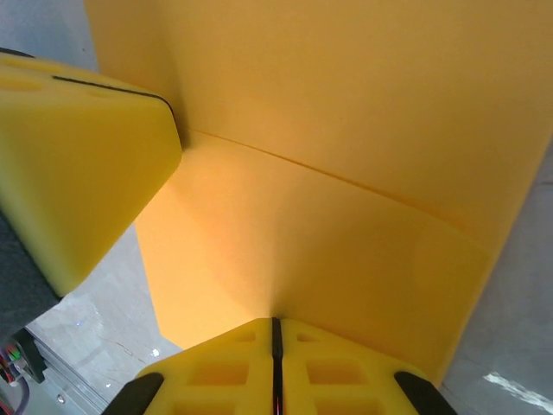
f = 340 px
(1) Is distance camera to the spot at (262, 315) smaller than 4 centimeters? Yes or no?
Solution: No.
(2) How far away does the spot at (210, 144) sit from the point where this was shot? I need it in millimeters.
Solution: About 77 millimeters.
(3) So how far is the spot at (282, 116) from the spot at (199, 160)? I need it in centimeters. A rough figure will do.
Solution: About 3 centimeters.
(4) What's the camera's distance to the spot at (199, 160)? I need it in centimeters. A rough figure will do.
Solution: About 8 centimeters.
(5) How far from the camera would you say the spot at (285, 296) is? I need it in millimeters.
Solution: About 83 millimeters.
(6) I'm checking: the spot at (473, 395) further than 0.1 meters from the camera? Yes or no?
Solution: No.
